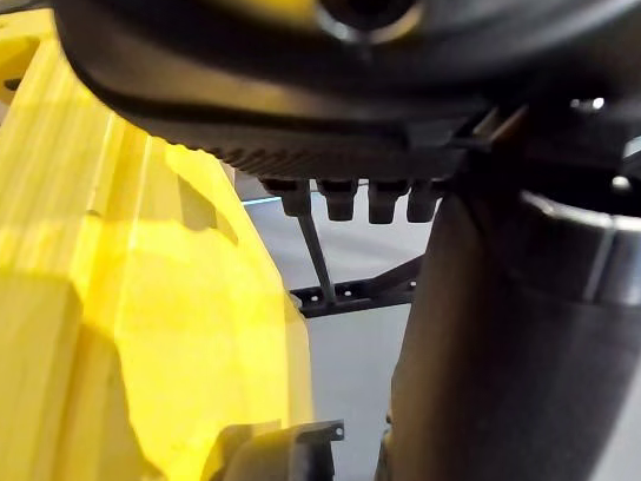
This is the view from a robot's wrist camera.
The distance from the camera to the point at (x=427, y=390) comes out to 5.7 centimetres.
The point at (x=48, y=370) sits 9.2 centimetres from the camera.
Looking through the camera, the point at (x=96, y=160) is about 12.5 centimetres away.
The direct distance between the point at (x=256, y=475) and the point at (x=84, y=104) works out to 14.9 centimetres.
As far as I can tell, the point at (x=99, y=110) is 13.6 centimetres from the camera.
The estimated distance from the point at (x=48, y=370) to the point at (x=427, y=390) is 9.3 centimetres.
Measured in 3D, the distance from the point at (x=96, y=160) to the point at (x=130, y=210) is 1.8 centimetres.
